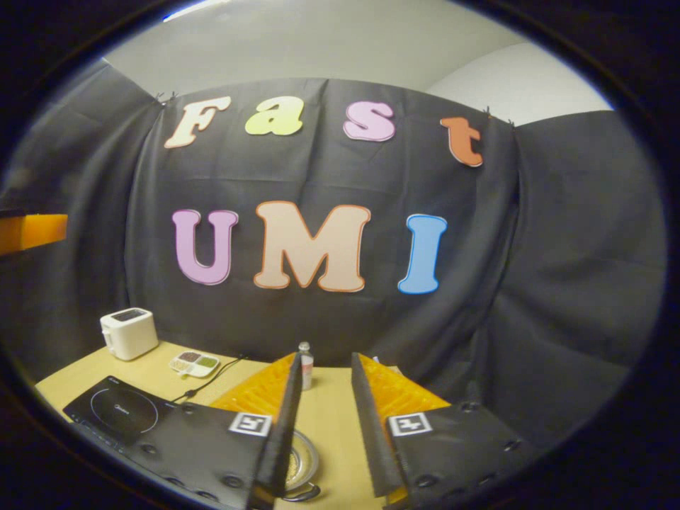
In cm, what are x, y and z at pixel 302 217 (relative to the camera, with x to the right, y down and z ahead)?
(-12.2, -13.8, 72.7)

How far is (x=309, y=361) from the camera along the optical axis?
1.994 feet

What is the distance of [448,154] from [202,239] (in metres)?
0.989

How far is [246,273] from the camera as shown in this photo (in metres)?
0.734

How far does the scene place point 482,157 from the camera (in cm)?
75.0

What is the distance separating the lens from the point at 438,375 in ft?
2.618

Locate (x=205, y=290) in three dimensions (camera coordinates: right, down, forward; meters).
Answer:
(-0.497, 0.148, 0.729)

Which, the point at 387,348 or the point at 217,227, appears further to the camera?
the point at 387,348

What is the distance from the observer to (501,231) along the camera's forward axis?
0.762 meters

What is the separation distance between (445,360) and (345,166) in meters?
0.939

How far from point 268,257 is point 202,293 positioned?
31.4 centimetres

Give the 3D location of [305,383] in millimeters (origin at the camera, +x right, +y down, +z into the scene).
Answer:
(-102, 453, 601)

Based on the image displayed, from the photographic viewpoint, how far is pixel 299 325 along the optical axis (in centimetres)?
76.5

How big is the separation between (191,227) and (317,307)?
561 mm

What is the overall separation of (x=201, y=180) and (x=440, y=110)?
1.022 m

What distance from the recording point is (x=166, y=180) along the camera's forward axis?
0.663 m

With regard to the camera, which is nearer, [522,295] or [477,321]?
[522,295]

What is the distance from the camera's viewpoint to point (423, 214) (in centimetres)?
74.8

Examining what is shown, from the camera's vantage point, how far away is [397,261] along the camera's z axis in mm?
761

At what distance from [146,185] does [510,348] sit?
5.238ft

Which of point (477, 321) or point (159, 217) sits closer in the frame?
point (159, 217)
